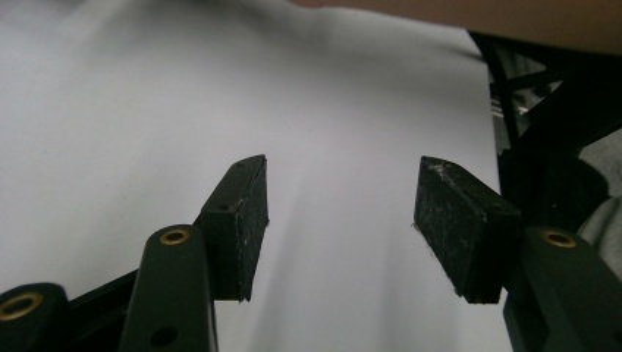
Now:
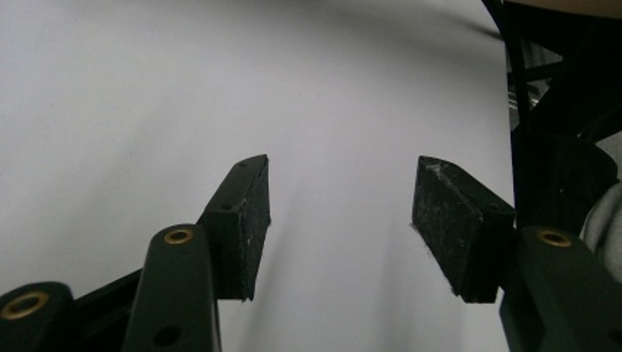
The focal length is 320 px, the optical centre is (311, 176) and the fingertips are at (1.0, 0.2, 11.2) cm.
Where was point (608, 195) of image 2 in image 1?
[598, 211]
